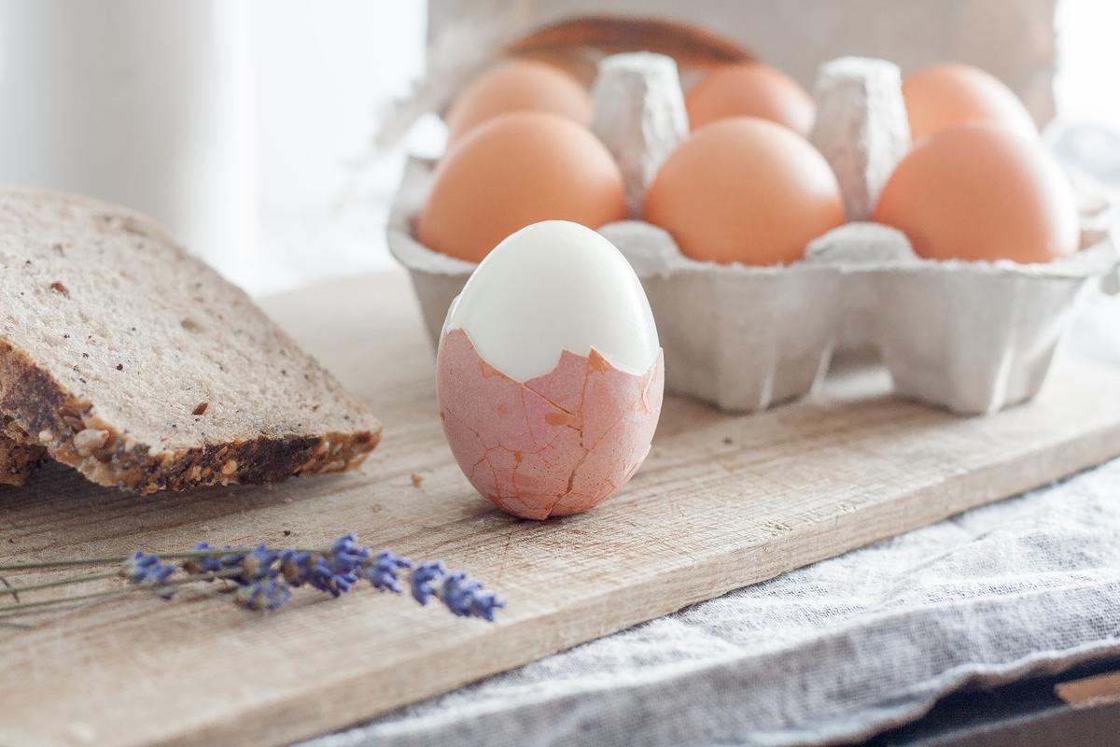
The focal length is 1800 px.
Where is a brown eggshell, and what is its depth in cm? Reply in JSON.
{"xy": [545, 428], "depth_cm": 33.4}
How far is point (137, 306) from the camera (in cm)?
37.8
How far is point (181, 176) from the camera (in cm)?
51.3
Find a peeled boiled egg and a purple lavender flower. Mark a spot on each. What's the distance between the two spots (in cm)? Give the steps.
Peeled boiled egg: at (550, 373), depth ≈ 33.1 cm
Purple lavender flower: at (315, 571), depth ≈ 31.3 cm
Offset across the image ≈ 5.3 cm
Depth offset = 33.1 - 31.3 = 1.8 cm
Straight-line distance = √(offset across the image² + depth offset²) = √(5.3² + 1.8²) = 5.6 cm
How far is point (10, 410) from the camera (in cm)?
34.0
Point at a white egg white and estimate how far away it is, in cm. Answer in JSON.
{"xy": [555, 303], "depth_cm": 33.1}
